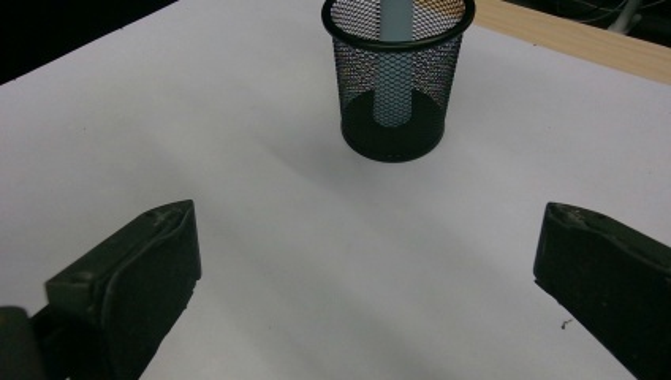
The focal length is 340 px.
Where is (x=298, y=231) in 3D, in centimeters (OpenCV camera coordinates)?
(-2.4, 2.8, 23.0)

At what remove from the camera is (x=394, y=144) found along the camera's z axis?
0.24m

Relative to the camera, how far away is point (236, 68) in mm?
348

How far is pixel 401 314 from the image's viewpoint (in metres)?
0.19

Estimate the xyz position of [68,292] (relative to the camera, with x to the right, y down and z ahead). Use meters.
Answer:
(-0.042, 0.016, 0.053)

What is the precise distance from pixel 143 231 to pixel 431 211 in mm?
191

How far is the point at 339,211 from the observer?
236mm

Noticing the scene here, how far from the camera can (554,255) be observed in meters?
0.08

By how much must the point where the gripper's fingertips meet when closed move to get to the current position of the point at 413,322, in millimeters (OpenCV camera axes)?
(35, 65, 77)

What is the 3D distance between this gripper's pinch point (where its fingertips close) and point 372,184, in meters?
0.14

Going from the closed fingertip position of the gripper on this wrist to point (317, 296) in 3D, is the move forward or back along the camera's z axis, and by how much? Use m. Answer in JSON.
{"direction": "forward", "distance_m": 0.091}

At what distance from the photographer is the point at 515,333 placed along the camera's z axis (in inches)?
7.13

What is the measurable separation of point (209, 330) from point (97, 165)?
0.18 m

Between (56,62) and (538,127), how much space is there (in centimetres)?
50.1

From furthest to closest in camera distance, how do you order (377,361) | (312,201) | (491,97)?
(491,97) → (312,201) → (377,361)

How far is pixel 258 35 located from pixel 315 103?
0.14 metres

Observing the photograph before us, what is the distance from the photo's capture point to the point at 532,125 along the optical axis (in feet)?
0.87

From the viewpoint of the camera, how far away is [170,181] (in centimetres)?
26.8

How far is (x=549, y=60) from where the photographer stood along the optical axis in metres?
0.31

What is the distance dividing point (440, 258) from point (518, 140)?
4.70 inches

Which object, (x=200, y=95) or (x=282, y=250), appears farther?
(x=200, y=95)

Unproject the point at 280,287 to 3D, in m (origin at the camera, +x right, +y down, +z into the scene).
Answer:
(-0.032, 0.059, 0.209)

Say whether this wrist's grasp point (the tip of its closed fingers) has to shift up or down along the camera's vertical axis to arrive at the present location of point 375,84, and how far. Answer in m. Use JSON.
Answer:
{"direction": "up", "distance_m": 0.071}

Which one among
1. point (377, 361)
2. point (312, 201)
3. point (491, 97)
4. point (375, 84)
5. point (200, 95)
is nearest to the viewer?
point (377, 361)

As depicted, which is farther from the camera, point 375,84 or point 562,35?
point 562,35

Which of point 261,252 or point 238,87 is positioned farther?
point 238,87

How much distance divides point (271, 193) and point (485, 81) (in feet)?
0.69
